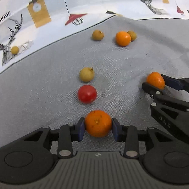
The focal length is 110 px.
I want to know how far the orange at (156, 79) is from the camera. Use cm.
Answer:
17.3 cm
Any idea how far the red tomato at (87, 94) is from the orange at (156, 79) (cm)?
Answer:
11.5 cm
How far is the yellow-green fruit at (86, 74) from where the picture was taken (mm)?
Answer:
191 mm
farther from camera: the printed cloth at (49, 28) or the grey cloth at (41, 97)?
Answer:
the printed cloth
